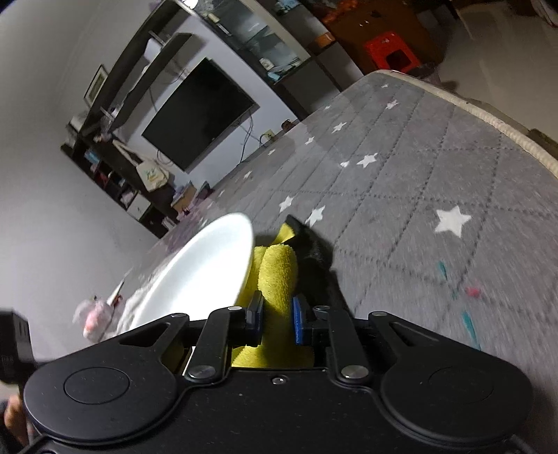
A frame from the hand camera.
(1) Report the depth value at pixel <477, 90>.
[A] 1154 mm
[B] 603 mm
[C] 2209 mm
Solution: A
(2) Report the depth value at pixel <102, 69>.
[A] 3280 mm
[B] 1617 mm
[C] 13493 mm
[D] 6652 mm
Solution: B
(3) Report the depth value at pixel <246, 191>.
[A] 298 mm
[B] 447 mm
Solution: B
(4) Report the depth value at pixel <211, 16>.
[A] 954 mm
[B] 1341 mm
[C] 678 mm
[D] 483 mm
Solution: B
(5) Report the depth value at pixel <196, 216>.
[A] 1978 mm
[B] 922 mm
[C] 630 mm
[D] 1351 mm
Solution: C
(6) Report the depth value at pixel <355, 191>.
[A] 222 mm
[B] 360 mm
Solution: A
